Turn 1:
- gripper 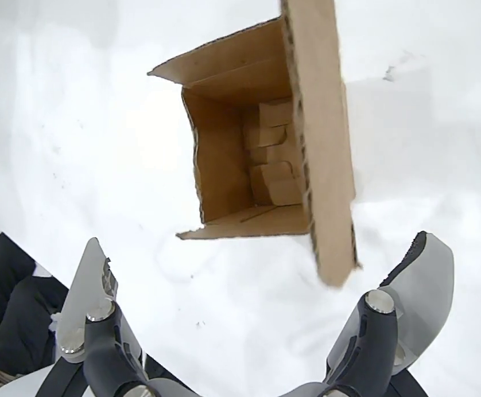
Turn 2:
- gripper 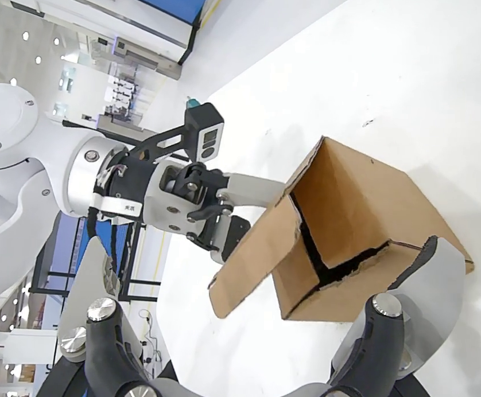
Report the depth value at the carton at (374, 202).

13.1 cm from the camera.

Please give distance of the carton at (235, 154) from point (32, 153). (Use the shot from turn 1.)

It comes to 33.8 cm.

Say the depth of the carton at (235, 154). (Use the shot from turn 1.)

Approximately 21.1 cm.

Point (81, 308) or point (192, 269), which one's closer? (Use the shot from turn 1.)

I'd say point (81, 308).

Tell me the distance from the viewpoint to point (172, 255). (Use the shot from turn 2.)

I'd estimate 71.0 cm.

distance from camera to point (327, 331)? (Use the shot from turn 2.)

The depth is 22.2 cm.

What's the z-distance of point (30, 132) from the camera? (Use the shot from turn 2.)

Close to 21.9 cm.

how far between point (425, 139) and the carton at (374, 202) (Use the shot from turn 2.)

They're about 9.7 cm apart.

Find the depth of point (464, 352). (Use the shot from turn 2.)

Around 13.5 cm.

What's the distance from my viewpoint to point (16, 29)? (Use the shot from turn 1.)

The camera is 36.8 cm from point (16, 29).

